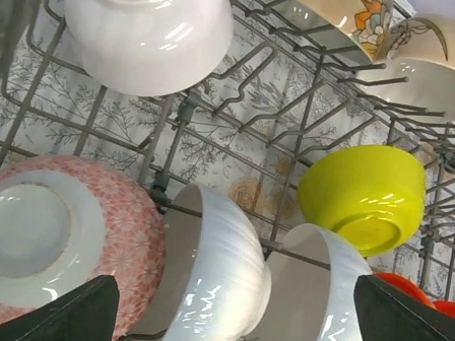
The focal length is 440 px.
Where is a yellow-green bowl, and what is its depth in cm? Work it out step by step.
Pixel: (361, 193)
Edges: (316, 161), (418, 224)
Span in the image = √((418 − 316)² + (224 − 161)²) = 120 px
Real span ≈ 9.9 cm
Distance = focal length × real span / span in the image = 440 × 9.9 / 120 = 36.3 cm
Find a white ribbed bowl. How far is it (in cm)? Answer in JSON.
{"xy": [310, 326], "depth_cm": 28.1}
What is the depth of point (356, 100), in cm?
49.0
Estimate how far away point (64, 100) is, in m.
0.329
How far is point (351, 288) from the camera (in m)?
0.272
